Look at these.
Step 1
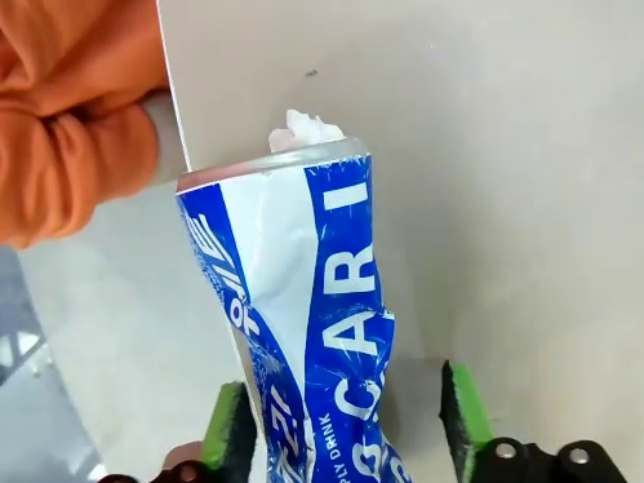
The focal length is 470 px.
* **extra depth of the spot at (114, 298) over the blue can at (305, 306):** 109.4 cm
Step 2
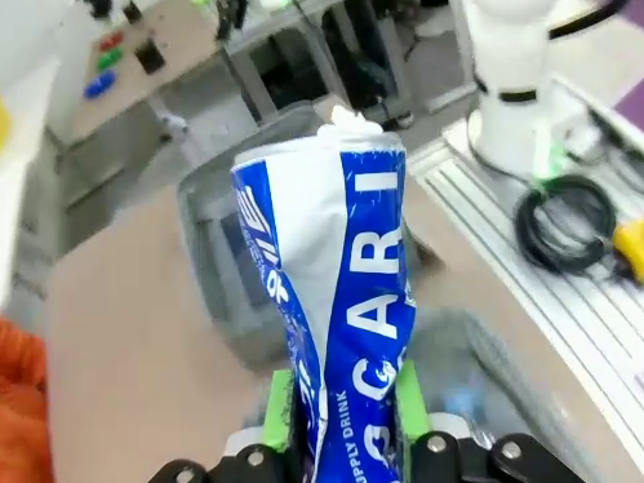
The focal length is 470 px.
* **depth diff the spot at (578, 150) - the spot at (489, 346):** 29.3 cm
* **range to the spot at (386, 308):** 12.2 cm
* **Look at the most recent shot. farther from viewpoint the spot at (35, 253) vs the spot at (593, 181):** The spot at (35, 253)
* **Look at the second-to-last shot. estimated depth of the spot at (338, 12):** 13.4 cm
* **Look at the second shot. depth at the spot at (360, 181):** 11.2 cm
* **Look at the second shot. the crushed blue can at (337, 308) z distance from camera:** 11.9 cm
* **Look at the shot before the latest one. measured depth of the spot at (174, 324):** 118.7 cm
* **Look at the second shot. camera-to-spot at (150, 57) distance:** 148.9 cm
